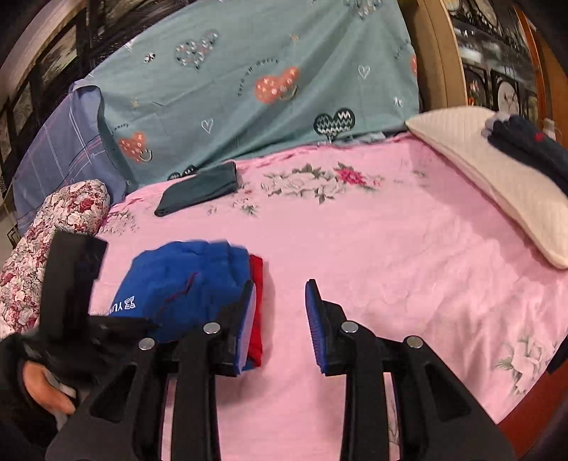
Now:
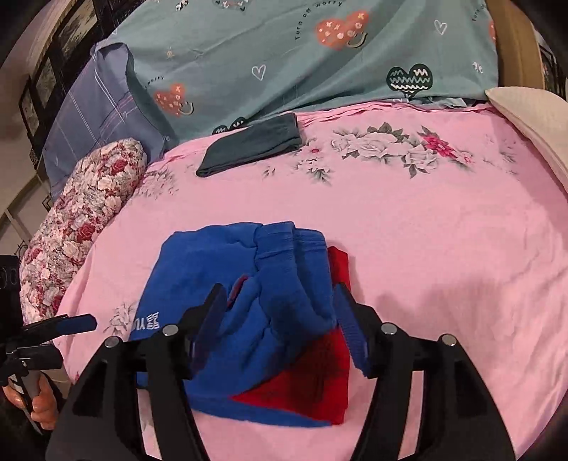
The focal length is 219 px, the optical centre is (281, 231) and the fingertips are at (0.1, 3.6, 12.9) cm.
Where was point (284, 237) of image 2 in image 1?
[221, 249]
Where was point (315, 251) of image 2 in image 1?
[241, 258]
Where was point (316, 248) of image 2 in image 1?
[241, 255]
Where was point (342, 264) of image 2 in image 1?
[258, 265]
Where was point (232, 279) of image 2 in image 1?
[187, 275]
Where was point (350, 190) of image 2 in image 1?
[270, 219]
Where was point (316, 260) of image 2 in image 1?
[241, 263]
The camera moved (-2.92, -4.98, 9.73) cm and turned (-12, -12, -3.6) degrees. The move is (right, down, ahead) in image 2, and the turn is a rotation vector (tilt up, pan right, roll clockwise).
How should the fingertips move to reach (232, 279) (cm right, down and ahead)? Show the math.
Same point in image 1: (187, 275)
Lens distortion: small
Corrected for the turn = (187, 275) rotated by (12, 12, 3.6) degrees = (238, 223)
Parallax in y = 223 - 279 = -56 px
Pixels from centre = 223 - 231 = -8 px
Depth = (focal length * move down - pixels from centre * move ahead) / parallax = (219 * (-4.98) - (-8) * 9.73) / (-56) = (-1090.62 - (-77.84)) / (-56) = -1012.78 / (-56) = 18.1 cm
Right of the camera ≈ -4.2 cm
Down from the camera ≈ 4.1 cm
Offset = (right, down, depth) - fingertips = (-4.2, 4.1, 18.1) - (0.1, 3.6, 12.9) = (-4.3, 0.5, 5.2) cm
Between the fingers? no
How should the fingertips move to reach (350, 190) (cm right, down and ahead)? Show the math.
Same point in image 1: (270, 219)
Lens distortion: too large to triangulate
Depth ≈ 29.9 cm
Right of the camera ≈ 9.9 cm
Down from the camera ≈ -5.8 cm
Offset = (right, down, depth) - fingertips = (9.9, -5.8, 29.9) - (0.1, 3.6, 12.9) = (9.8, -9.4, 17.0) cm
Between the fingers? no
